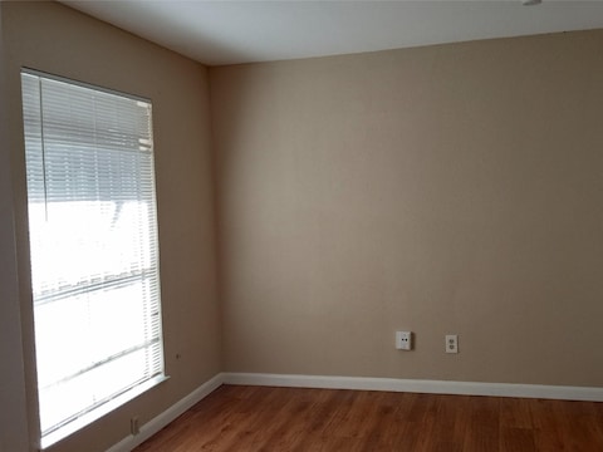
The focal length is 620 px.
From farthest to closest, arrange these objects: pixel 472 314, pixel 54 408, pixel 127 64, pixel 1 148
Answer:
pixel 472 314 > pixel 127 64 > pixel 54 408 > pixel 1 148

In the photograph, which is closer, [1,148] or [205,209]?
[1,148]

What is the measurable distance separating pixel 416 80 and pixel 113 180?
2.20m

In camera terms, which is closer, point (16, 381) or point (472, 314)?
point (16, 381)

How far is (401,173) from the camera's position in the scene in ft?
14.5

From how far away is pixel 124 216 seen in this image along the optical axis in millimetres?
3619

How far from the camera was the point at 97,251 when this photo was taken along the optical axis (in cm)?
335

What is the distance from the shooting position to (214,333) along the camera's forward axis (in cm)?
477

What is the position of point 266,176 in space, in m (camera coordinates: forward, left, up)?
(4.73, 0.26, 0.38)

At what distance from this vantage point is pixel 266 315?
4786mm

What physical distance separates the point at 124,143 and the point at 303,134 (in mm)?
1450

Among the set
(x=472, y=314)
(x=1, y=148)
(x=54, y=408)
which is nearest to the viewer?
(x=1, y=148)

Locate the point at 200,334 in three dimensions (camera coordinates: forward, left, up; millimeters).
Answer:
(4536, 737, -792)

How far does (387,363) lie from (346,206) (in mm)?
1193

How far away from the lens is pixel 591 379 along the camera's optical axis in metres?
4.16

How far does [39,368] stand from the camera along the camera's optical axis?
2909 mm

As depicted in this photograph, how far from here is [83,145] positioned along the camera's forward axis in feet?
10.6

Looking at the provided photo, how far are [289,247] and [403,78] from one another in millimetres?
1500

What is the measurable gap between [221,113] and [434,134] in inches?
63.9

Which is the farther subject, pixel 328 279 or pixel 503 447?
pixel 328 279

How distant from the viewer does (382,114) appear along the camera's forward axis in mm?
4456

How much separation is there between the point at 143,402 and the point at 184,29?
7.39ft

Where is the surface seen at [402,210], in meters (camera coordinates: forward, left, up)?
(4.45, -0.73, 0.11)
